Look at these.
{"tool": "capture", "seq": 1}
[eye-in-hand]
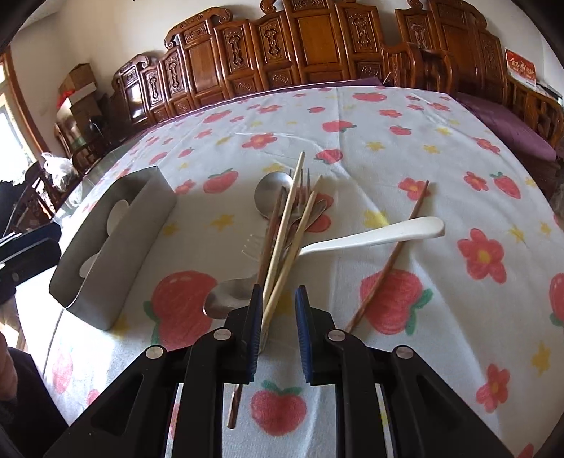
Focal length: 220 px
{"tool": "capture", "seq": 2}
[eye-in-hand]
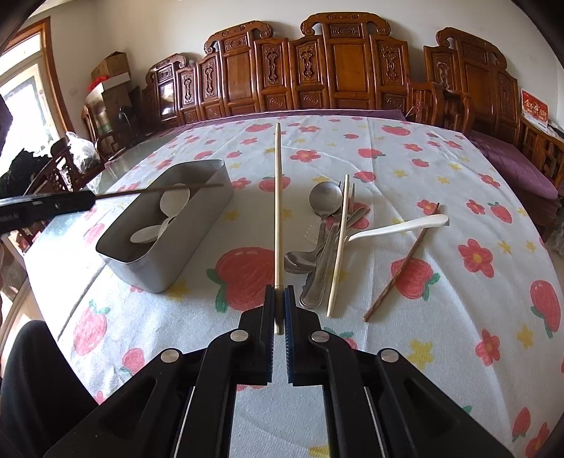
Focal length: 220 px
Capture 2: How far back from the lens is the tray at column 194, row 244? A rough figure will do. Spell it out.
Two hundred fifty-two millimetres
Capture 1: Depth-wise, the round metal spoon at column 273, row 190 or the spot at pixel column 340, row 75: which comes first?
The round metal spoon at column 273, row 190
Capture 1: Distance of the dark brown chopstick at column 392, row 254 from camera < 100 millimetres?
No
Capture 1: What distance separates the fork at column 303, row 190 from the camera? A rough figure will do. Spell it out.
Two hundred fifteen millimetres
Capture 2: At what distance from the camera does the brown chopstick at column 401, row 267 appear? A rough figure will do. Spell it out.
One hundred ninety-one millimetres
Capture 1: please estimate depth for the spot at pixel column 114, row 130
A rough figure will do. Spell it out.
One thousand four hundred nine millimetres
